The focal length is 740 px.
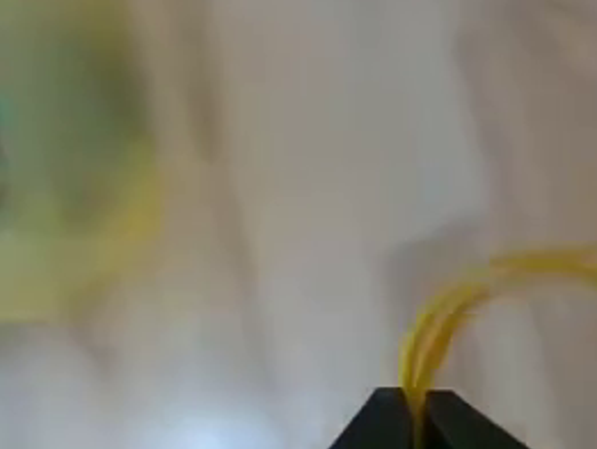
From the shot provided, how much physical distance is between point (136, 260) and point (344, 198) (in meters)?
0.11

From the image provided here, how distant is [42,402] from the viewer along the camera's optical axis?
1.150 ft

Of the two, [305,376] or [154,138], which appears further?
[154,138]

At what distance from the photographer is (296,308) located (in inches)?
9.44

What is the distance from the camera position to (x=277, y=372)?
242mm

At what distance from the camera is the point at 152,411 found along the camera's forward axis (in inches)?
11.41

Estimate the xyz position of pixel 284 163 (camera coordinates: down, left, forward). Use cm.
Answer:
(-2.0, 0.4, 25.0)

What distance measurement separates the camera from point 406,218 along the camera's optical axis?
0.21 meters

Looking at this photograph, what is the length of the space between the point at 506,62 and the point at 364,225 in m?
0.06

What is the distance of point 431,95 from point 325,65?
0.143ft

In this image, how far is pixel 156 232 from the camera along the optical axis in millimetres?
297

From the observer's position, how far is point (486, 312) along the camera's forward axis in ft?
0.62

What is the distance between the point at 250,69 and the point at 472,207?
0.11 metres

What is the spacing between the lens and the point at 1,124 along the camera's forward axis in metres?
0.26

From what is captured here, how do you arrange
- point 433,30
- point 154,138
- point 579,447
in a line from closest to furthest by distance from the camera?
point 579,447 → point 433,30 → point 154,138

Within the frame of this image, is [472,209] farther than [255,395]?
No

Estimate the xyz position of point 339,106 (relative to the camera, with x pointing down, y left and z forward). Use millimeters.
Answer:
(-36, -13, 235)
